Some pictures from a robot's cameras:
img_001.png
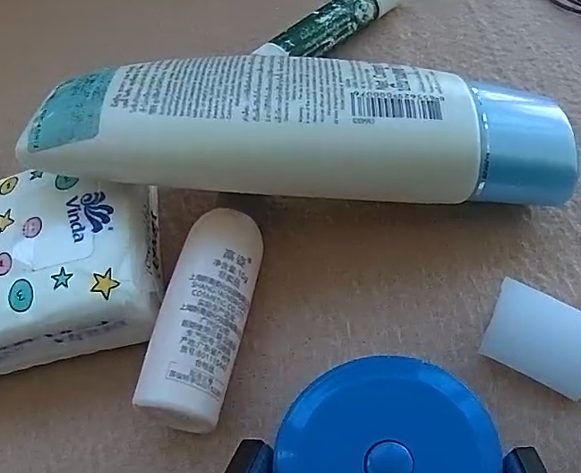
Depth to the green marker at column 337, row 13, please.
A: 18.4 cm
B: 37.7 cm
A
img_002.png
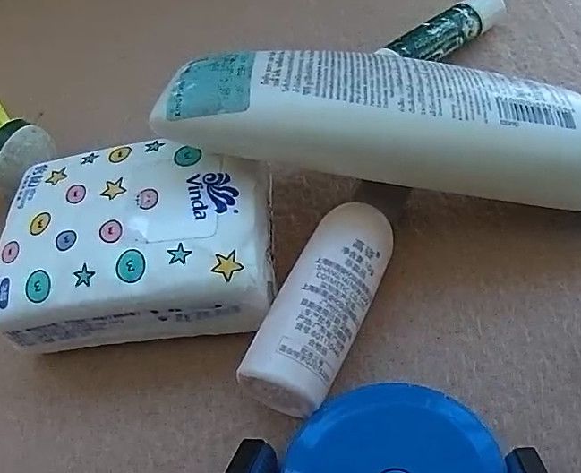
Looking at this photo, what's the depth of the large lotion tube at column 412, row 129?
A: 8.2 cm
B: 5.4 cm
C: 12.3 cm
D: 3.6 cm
C
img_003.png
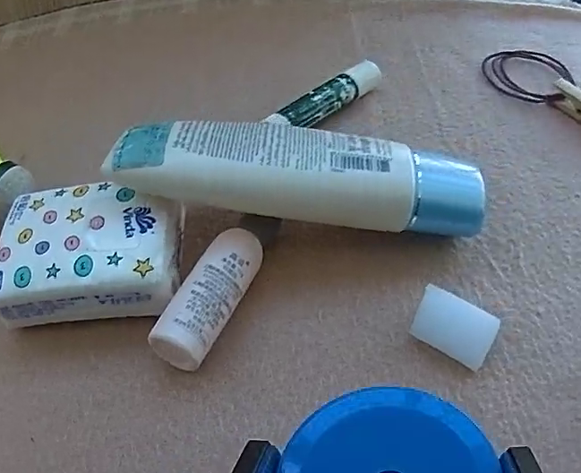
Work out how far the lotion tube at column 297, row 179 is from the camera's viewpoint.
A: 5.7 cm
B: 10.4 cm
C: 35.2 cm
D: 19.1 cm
D
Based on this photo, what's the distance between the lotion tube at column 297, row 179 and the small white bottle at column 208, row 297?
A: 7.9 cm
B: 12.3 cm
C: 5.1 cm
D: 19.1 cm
C
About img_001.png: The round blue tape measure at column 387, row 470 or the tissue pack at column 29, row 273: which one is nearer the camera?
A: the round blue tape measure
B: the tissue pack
A
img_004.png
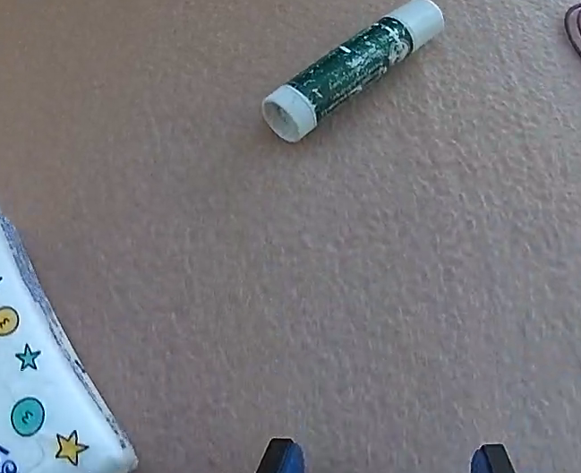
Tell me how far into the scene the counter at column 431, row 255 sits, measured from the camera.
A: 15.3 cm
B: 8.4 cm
A
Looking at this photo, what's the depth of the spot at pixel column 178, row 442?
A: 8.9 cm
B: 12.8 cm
B
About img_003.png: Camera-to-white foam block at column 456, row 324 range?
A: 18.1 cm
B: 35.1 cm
A
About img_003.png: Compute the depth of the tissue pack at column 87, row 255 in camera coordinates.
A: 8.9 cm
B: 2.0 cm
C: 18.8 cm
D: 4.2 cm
C
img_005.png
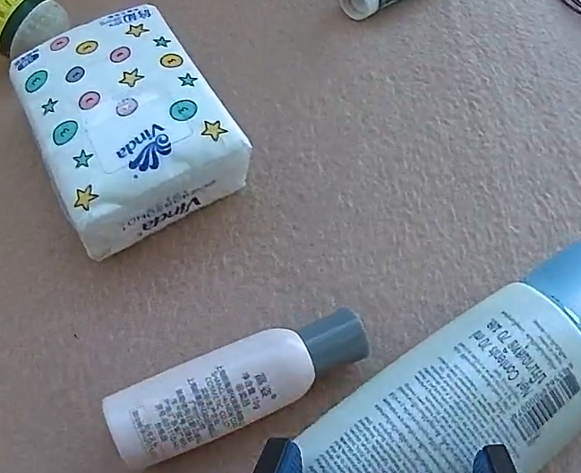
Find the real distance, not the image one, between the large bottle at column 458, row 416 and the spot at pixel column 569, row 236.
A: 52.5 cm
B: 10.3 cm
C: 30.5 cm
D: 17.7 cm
B
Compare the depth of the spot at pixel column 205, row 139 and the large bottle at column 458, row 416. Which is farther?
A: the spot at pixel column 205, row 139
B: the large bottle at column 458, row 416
A
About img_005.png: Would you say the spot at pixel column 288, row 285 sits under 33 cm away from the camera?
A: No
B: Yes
B
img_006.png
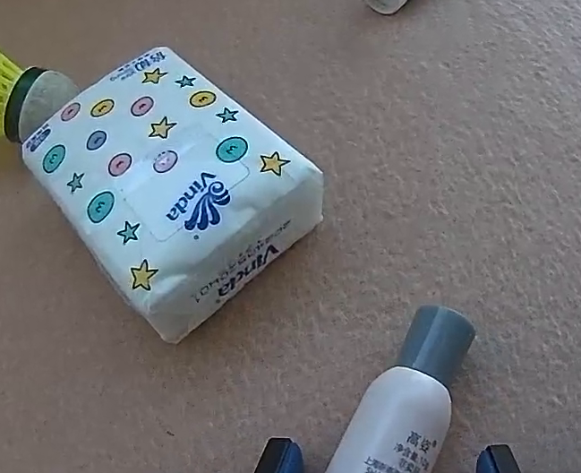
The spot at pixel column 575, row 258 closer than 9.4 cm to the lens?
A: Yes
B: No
B
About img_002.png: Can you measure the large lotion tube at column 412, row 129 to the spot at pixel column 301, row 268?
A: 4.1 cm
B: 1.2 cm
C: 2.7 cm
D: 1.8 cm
A
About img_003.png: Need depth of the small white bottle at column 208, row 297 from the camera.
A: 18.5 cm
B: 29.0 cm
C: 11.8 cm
A
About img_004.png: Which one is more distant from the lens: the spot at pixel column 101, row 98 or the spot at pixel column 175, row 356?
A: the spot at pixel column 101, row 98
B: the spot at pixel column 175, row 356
A
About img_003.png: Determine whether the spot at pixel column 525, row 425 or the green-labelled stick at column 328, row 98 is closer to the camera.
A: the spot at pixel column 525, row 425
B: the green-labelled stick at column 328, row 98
A
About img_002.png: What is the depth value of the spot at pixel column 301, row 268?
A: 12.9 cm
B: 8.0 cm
A
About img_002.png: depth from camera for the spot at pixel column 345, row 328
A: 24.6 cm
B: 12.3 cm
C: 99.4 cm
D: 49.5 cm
B
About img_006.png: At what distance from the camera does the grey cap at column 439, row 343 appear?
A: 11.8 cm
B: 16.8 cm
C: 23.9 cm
A
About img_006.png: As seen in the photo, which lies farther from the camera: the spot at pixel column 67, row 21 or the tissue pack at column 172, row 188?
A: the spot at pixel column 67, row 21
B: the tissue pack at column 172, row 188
A
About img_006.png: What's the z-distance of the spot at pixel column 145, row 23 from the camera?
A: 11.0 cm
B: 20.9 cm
B
